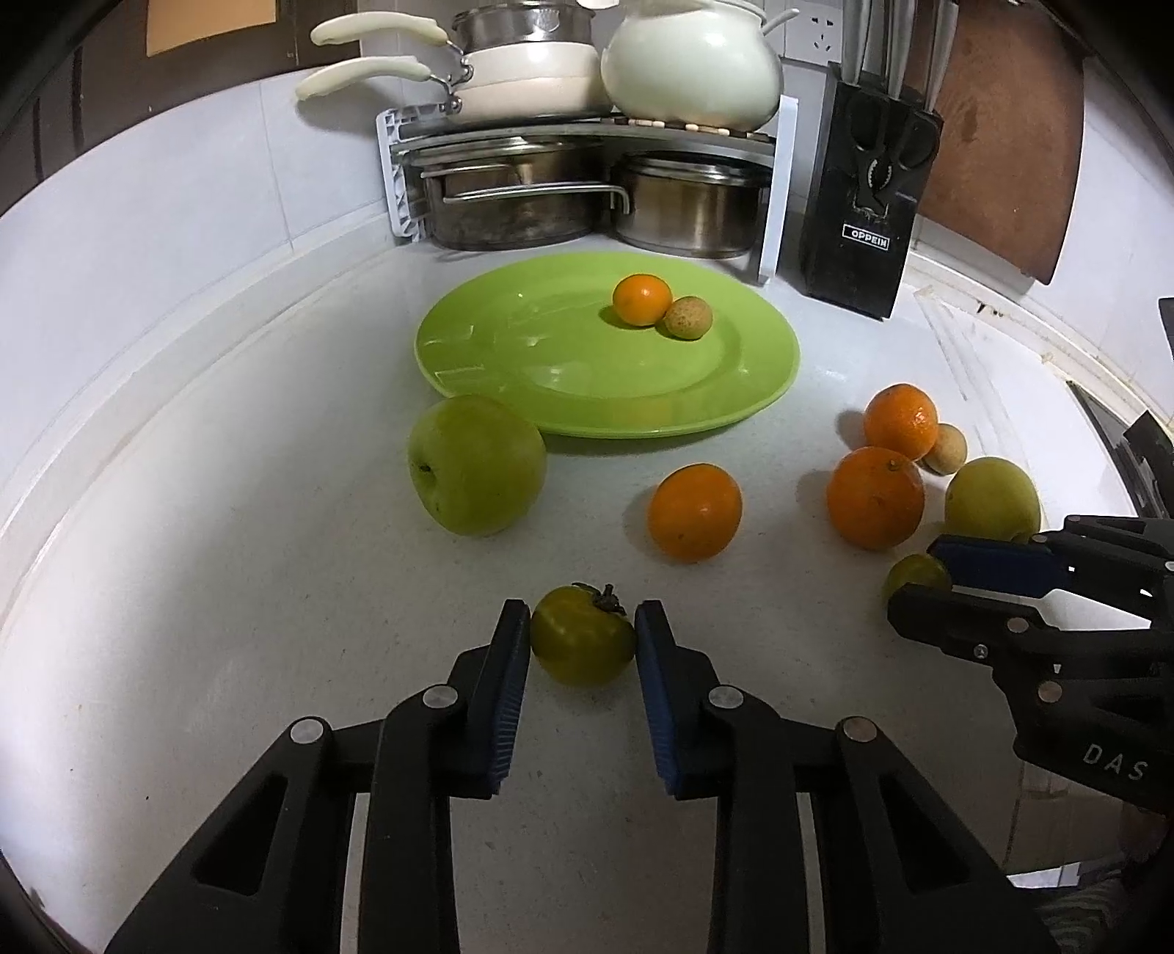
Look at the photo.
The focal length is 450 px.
Operator: From the camera's view, which side of the green apple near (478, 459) should you push, right or left, to slide it away from the small brown fruit near (690, 316)?
Robot: right
Operator: Suppose a depth-based mist overlay is applied to the picture. Which of the yellow-green tomato near (580, 630) or the small brown fruit near (690, 316) would be hidden less by the mist?
Robot: the yellow-green tomato
Operator: To make space for a caption beside the black knife block near (853, 249), away from the green apple, should the image be padded on the right or left edge?
Robot: right
Operator: Is it false that the black knife block near (853, 249) sits right of the photo's centre?
Robot: no
Operator: Towing the black knife block near (853, 249) and the green apple away from the lens together, is the black knife block near (853, 249) the trailing one?
Robot: no
